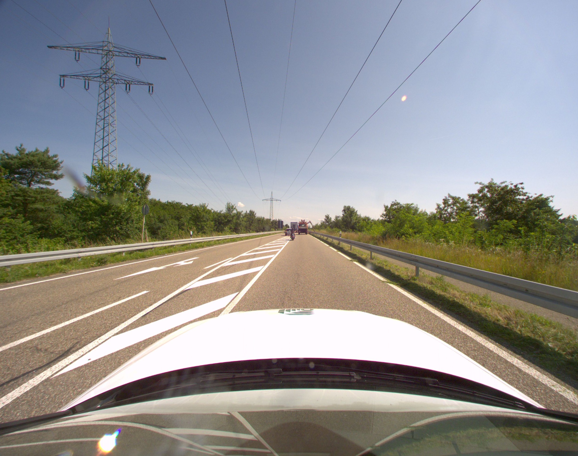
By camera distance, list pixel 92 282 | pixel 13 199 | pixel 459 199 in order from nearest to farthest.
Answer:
pixel 92 282, pixel 13 199, pixel 459 199

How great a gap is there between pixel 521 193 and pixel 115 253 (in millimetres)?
25327

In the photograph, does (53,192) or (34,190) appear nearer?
(34,190)

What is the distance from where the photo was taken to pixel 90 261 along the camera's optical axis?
862 cm

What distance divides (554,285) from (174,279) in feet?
33.9

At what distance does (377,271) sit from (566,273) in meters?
4.46

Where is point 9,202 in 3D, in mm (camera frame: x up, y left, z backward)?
(1196, 14145, -10801)

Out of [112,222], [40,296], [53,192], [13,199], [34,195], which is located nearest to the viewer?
[40,296]

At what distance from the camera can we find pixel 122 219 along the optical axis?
14.6m

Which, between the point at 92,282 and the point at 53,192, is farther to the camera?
the point at 53,192

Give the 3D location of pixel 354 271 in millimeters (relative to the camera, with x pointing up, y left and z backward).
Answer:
(-1536, -2096, -7415)

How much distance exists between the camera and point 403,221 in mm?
19006

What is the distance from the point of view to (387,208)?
34008 millimetres

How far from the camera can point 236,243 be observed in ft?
73.3

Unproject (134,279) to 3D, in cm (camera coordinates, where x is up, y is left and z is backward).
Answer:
(-158, 482, -658)

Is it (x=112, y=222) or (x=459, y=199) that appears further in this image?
(x=459, y=199)

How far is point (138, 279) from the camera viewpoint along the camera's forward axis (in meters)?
6.53

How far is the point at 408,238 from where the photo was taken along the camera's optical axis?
49.3 feet

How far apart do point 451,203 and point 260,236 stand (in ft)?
92.2

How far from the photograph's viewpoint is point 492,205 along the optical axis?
15.7 m

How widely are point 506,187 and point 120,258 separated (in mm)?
24639

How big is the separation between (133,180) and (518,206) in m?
27.6

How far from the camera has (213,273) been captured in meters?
7.38
